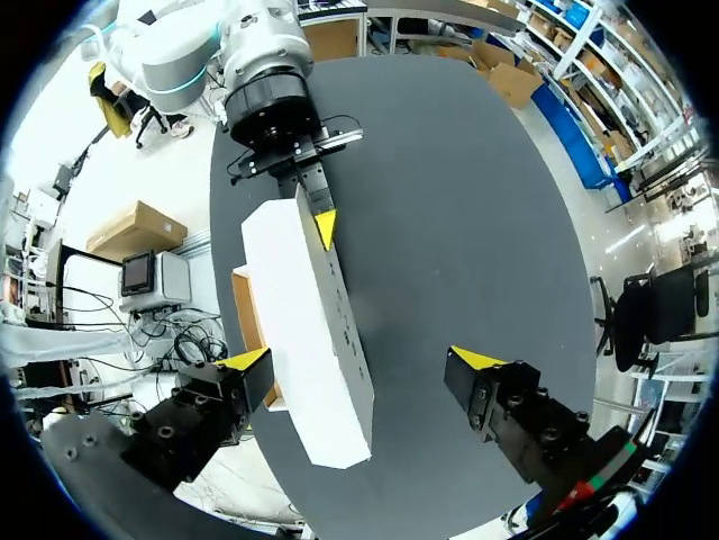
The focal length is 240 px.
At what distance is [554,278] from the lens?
33.3cm

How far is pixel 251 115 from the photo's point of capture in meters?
0.12

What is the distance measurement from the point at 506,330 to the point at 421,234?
0.20 metres

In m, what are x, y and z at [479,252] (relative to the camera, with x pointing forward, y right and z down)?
(0.338, 0.182, -0.028)

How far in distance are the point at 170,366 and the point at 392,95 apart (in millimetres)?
1424

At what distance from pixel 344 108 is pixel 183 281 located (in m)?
1.06

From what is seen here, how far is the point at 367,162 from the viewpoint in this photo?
36.2 centimetres

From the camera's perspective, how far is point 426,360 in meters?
0.31

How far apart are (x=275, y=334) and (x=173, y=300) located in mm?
1063

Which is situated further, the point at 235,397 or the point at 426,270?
the point at 426,270

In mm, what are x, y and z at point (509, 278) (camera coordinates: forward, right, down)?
(332, 239, 12)

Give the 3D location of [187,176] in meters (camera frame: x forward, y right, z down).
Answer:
(1.205, -1.209, -0.652)

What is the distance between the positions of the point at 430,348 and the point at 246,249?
27.4 cm

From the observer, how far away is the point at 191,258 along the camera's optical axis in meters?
1.02

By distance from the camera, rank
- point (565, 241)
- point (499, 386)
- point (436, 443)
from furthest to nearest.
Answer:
point (565, 241) → point (436, 443) → point (499, 386)

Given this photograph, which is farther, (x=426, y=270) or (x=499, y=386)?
(x=426, y=270)

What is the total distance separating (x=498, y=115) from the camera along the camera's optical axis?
0.40m

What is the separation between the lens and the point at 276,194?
0.35 m

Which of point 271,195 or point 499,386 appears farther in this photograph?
point 271,195

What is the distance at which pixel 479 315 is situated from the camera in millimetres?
321

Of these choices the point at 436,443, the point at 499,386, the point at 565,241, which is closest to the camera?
the point at 499,386

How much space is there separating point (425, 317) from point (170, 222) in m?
1.34

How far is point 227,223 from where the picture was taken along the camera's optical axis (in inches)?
13.36
